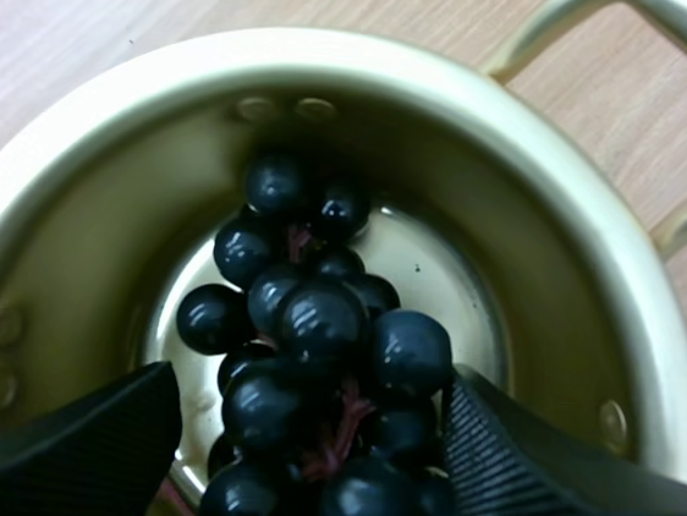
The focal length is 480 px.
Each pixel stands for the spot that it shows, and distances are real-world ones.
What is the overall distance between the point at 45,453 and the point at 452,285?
4.83 inches

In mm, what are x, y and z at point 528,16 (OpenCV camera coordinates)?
(67, -87, 166)

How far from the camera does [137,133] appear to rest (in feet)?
0.349

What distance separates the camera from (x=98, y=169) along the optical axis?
11.0cm

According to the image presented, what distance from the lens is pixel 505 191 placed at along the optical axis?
0.105 metres

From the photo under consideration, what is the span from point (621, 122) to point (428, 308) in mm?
95

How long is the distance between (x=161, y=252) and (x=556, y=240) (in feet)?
0.399

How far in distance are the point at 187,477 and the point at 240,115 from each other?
0.125 meters

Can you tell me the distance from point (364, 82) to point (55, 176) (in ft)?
0.227

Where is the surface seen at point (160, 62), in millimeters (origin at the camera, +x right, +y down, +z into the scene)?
(-38, -41, 100)

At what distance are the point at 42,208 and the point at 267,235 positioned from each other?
0.051 m

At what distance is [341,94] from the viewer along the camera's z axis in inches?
3.94

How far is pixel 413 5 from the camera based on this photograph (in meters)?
0.170

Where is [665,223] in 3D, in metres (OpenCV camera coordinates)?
(0.112, -0.012, 0.158)

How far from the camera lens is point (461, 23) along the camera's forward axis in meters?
0.168

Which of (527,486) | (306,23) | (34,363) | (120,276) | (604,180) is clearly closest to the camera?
(527,486)

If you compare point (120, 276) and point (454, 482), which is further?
point (120, 276)

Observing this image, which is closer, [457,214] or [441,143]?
[441,143]

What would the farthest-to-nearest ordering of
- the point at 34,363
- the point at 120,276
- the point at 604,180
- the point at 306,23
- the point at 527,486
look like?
1. the point at 306,23
2. the point at 120,276
3. the point at 34,363
4. the point at 604,180
5. the point at 527,486

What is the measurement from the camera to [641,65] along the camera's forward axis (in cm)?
16.2

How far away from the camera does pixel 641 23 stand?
0.163m

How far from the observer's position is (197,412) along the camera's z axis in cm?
16.6
